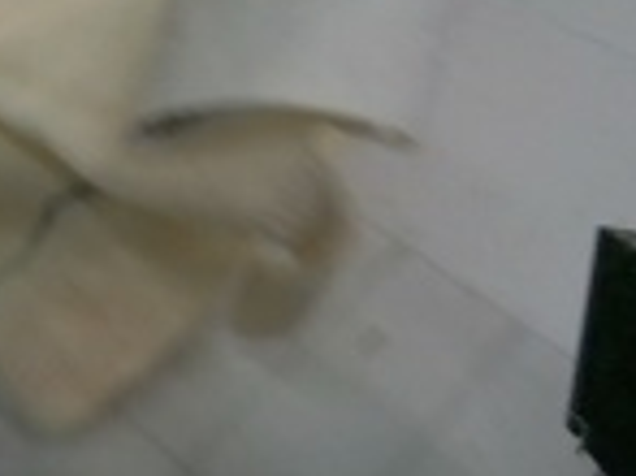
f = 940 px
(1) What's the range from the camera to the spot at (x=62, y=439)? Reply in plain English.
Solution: I'd say 0.117m.
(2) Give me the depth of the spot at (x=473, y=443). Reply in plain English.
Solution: 0.126m from the camera.
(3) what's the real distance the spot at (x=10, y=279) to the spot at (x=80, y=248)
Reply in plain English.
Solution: approx 0.011m
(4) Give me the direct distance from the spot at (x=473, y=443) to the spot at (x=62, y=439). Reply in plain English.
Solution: They're about 0.053m apart.
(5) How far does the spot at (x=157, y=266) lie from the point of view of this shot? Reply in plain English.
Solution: 0.132m from the camera.
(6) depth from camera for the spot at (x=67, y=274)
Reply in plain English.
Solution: Depth: 0.129m.
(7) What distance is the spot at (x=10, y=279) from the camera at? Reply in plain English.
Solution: Its depth is about 0.127m.
